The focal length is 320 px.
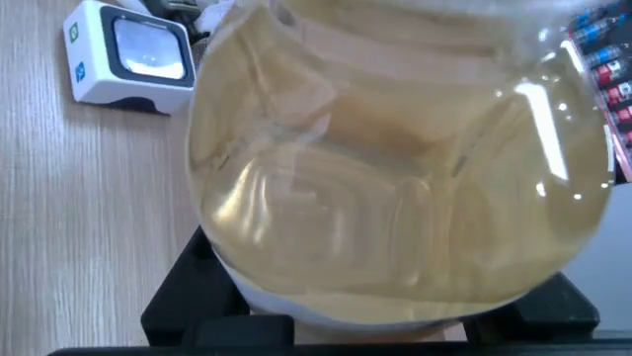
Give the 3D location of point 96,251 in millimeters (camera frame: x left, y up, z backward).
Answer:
(210, -71, -303)

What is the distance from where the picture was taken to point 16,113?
0.943 ft

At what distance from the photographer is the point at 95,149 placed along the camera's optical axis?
33.0 centimetres

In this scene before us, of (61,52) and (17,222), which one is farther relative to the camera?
(61,52)

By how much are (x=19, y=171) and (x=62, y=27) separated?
0.172 meters

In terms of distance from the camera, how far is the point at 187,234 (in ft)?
1.253

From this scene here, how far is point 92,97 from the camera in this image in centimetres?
32.1

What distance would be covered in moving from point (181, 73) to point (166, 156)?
10.2 centimetres

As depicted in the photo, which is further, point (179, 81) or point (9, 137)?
point (179, 81)

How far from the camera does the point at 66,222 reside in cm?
29.1

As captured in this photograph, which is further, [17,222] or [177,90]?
[177,90]

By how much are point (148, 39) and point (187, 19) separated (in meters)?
0.113

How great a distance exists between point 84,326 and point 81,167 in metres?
0.149

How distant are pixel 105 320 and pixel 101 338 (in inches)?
0.58

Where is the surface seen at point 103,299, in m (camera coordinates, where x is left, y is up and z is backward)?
(0.198, -0.114, -0.295)

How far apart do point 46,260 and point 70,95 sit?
16.7 cm

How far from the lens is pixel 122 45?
0.327m

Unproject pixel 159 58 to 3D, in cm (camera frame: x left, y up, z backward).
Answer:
(17.4, 13.1, -35.3)

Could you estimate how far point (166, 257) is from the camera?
35.4cm

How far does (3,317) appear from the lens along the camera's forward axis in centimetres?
24.2

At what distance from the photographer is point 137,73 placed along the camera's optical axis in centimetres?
32.8
